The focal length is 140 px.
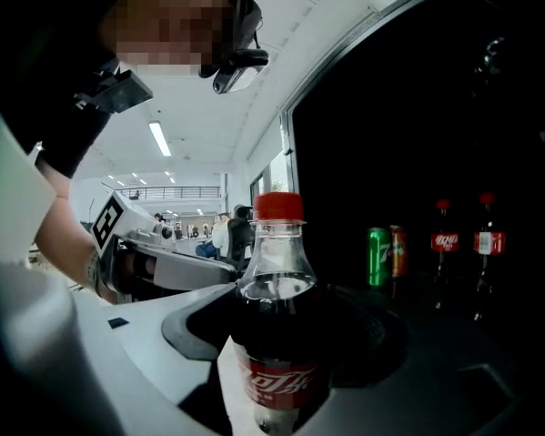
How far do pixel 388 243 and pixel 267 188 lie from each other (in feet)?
7.537

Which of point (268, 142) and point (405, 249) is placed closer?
point (405, 249)

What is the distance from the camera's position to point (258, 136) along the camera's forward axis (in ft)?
7.923

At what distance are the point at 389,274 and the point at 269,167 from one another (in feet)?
7.623

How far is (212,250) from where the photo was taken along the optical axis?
7.117 ft

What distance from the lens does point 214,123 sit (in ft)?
7.456

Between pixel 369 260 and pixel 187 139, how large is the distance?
3640 millimetres

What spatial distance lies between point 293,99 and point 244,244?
166.8 centimetres

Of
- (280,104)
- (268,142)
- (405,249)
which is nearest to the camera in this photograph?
(405,249)

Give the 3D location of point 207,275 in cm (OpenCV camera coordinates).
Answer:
(-6.2, 5.4, 12.0)

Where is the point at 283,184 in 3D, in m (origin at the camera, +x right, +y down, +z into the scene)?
(0.161, -0.503, 2.011)

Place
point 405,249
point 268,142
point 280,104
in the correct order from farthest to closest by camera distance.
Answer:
point 268,142 → point 280,104 → point 405,249

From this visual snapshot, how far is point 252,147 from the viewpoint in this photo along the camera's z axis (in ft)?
9.016

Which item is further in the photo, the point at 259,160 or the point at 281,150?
the point at 259,160

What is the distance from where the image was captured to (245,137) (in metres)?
2.698

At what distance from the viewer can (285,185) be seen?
1.970m

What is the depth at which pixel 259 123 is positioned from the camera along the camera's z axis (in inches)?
83.83

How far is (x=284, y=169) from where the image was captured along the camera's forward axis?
6.384 ft

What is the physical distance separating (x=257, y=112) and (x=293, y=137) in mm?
2434

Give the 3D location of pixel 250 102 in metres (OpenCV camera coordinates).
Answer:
(-0.386, -1.924, 1.890)

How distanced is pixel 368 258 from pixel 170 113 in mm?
3155

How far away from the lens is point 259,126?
218.0 cm
